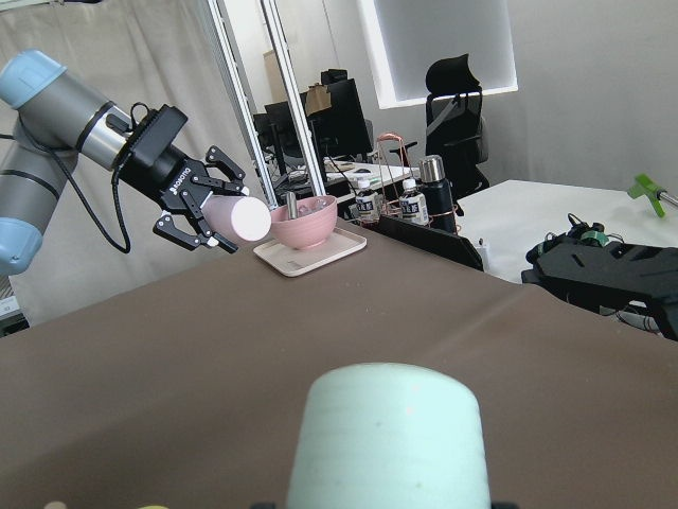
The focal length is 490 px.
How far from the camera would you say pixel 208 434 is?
2.111 feet

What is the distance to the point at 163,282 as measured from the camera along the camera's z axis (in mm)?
1311

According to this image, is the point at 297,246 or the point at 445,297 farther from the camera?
the point at 297,246

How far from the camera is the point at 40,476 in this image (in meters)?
0.65

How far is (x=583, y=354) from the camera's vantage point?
0.59 m

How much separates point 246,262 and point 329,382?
3.835 ft

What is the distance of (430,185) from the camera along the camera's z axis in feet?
3.94

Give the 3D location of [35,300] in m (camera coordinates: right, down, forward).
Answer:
(-1.081, 0.169, 1.735)

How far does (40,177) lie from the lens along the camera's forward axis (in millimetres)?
600

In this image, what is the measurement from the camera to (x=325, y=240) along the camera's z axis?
127.8 cm

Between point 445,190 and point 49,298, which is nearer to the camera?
point 445,190

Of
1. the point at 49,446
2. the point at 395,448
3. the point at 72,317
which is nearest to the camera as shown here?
the point at 395,448

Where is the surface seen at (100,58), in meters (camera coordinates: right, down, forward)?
(-0.836, -0.675, 1.702)

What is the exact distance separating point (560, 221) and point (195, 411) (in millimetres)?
1020

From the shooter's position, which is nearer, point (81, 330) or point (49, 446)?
point (49, 446)

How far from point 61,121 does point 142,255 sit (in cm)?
140.2

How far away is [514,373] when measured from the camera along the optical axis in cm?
59.6

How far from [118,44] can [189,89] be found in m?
0.27

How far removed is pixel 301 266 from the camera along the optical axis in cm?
113.8

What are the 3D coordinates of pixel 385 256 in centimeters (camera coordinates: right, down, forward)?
(9.8, 0.7, 107.7)

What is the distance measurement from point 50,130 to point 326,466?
1.858 feet

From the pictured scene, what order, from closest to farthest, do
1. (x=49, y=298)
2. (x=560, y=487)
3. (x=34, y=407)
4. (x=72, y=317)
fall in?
(x=560, y=487)
(x=34, y=407)
(x=72, y=317)
(x=49, y=298)

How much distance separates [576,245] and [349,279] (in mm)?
427
